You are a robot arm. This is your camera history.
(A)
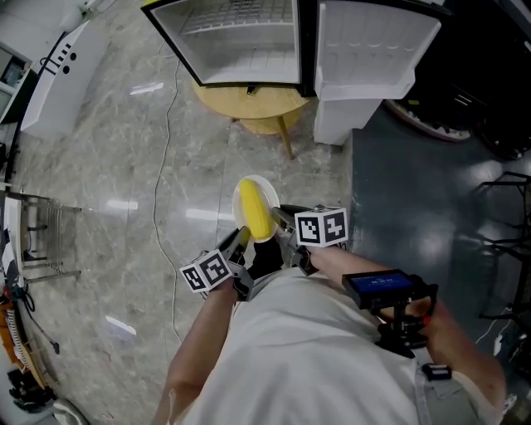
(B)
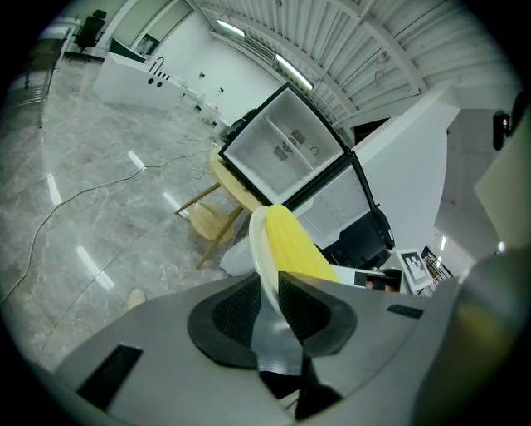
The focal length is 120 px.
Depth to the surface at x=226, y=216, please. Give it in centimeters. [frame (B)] 103.8
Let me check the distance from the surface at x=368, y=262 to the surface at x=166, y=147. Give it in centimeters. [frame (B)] 279.9
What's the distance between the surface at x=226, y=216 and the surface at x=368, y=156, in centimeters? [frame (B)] 108.6
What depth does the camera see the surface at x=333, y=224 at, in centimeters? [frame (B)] 65.8
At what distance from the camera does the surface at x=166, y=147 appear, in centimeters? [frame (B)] 129.3
